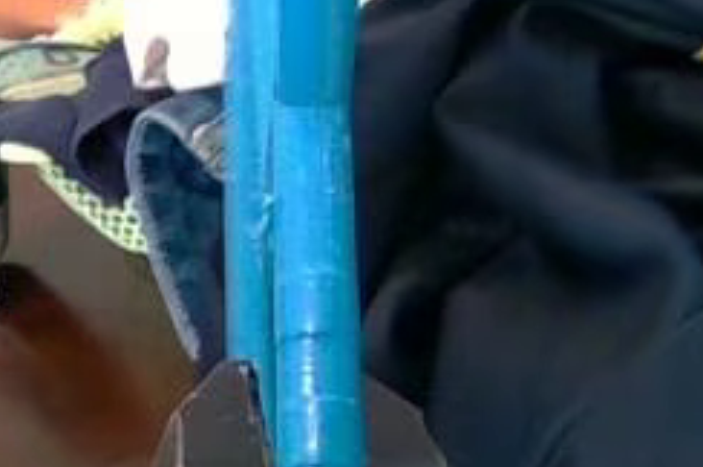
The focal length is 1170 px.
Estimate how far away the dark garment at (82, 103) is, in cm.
47.7
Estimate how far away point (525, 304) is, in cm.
25.9
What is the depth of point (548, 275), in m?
0.26
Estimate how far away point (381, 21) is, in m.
0.28
